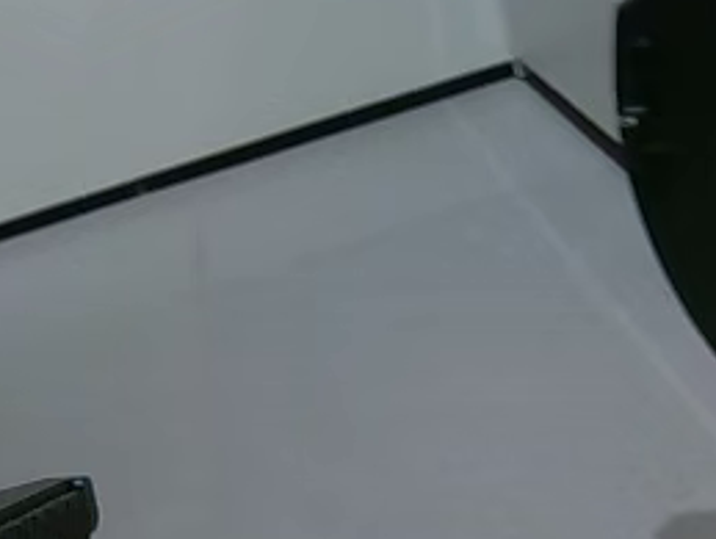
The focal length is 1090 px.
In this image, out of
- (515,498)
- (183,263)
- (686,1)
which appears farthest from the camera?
(183,263)

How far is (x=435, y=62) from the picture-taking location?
1881 millimetres

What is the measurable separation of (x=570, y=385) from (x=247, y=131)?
3.158 ft

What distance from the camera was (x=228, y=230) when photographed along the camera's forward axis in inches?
65.36

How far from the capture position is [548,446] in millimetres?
1005

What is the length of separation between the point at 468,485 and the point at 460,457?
4.2 cm

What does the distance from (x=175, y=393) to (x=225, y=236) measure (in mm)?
411

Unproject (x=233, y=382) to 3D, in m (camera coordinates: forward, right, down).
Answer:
(1.261, -0.142, 0.133)

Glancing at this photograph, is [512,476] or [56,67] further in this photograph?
[56,67]

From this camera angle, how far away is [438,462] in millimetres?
1024

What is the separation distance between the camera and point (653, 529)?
87.0cm

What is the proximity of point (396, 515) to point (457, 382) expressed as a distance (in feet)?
0.680

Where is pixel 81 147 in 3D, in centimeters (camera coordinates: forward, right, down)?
(185.5, -45.0, -19.4)

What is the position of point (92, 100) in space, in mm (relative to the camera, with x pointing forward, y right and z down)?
(1819, -422, -264)

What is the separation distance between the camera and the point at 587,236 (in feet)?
4.422

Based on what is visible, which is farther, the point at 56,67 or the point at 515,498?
the point at 56,67

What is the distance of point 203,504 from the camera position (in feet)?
3.512

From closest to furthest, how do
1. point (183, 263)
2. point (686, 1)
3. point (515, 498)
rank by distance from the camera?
point (686, 1), point (515, 498), point (183, 263)

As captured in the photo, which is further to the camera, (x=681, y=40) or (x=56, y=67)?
(x=56, y=67)

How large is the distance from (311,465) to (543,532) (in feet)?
0.890

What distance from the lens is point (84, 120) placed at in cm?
183.4

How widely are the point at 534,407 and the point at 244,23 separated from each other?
3.164 ft

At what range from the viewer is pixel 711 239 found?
1.709 feet
